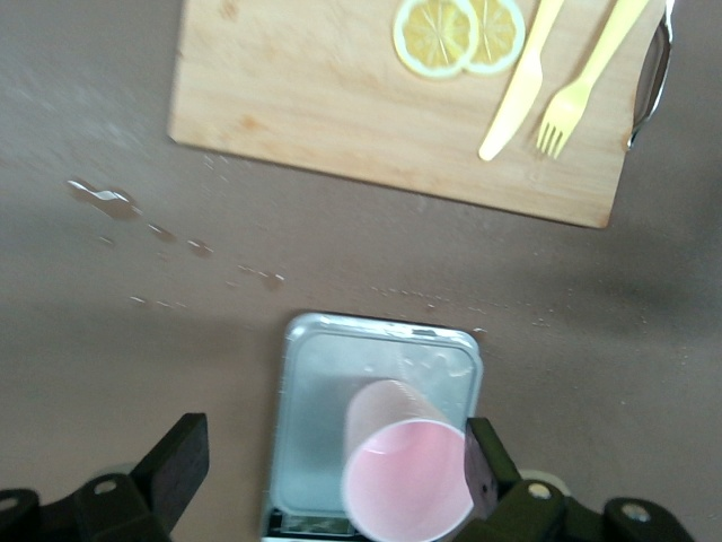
What's the depth of the point at (685,352) in this frame? In cm, please. Reply in plain English.
Roughly 38.6 cm from the viewpoint.
In this image, is the point at (530,454) over 20 cm away from the camera? Write 1 for yes and 0 for no.
1
What distance is the point at (108,155) from the camera at? In cm, please. Reply in plain English.
Somewhere near 30.5 cm.
